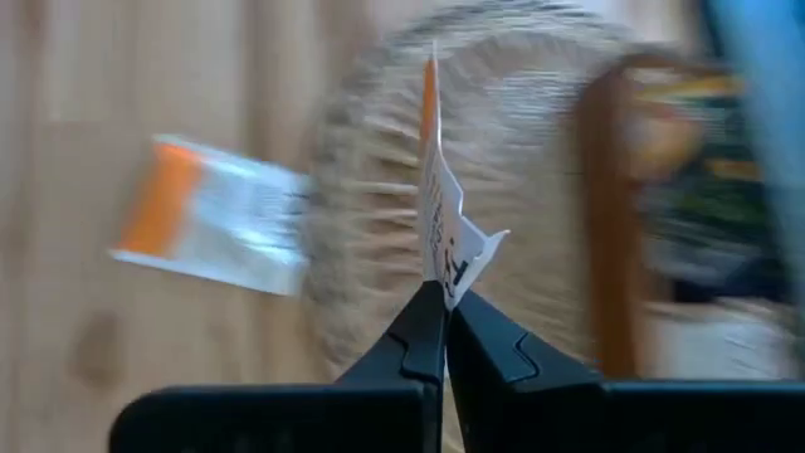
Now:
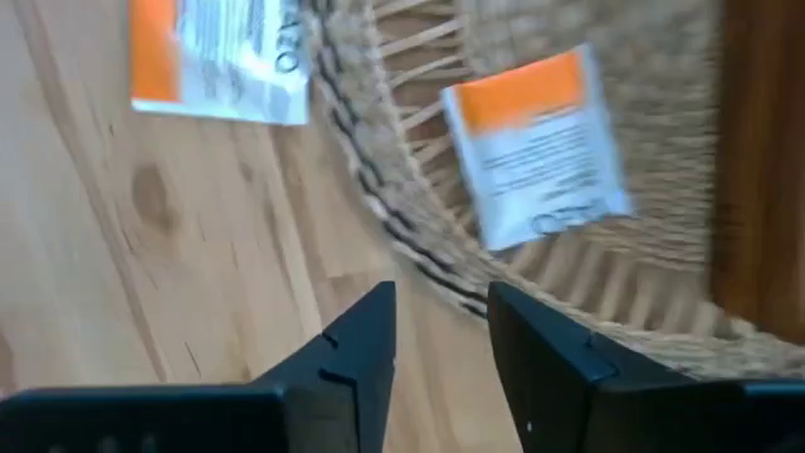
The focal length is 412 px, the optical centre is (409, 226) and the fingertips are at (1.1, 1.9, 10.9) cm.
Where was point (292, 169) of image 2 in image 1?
[263, 332]
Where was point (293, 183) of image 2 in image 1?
[261, 344]
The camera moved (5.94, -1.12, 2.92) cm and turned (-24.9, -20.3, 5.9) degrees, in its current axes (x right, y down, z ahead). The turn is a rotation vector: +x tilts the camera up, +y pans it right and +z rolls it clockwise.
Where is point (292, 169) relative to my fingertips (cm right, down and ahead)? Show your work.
Same point in image 1: (263, 332)
Lens distortion: small
With the camera's turn undone = (263, 332) rotated by (24.9, 20.3, -5.9) degrees = (419, 154)
Disparity in x = 419 − 292 = 127 px
Pixels from centre = 419 − 409 = 10 px
Depth = (focal length × move right − pixels from centre × move ahead) ÷ disparity = (412 × 5.94 − 10 × 2.92) ÷ 127 = (2447.28 − 29.2) ÷ 127 = 2418.08 ÷ 127 = 19.0 cm
Right of the camera = (x − centre x) × depth ÷ focal length = (292 − 409) × 19.0 ÷ 412 = -5.4 cm
Down from the camera = (y − centre y) × depth ÷ focal length = (169 − 226) × 19.0 ÷ 412 = -2.6 cm
Offset = (right, down, depth) − fingertips = (-5.4, -2.6, 19.0) − (1.1, 1.9, 10.9) = (-6.5, -4.5, 8.1) cm
Between the fingers? no
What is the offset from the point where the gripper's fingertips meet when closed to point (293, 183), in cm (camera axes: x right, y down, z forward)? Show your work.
Same point in image 1: (261, 344)
Lens distortion: small
With the camera's turn undone = (261, 344) rotated by (24.9, 20.3, -5.9) degrees = (419, 164)
Disparity in x = 419 − 293 = 126 px
Pixels from centre = 419 − 409 = 10 px
Depth = (focal length × move right − pixels from centre × move ahead) ÷ disparity = (412 × 5.94 − 10 × 2.92) ÷ 126 = (2447.28 − 29.2) ÷ 126 = 2418.08 ÷ 126 = 19.2 cm
Right of the camera = (x − centre x) × depth ÷ focal length = (293 − 409) × 19.2 ÷ 412 = -5.4 cm
Down from the camera = (y − centre y) × depth ÷ focal length = (183 − 226) × 19.2 ÷ 412 = -2.0 cm
Offset = (right, down, depth) − fingertips = (-5.4, -2.0, 19.2) − (1.1, 1.9, 10.9) = (-6.5, -3.9, 8.3) cm
Between the fingers? no
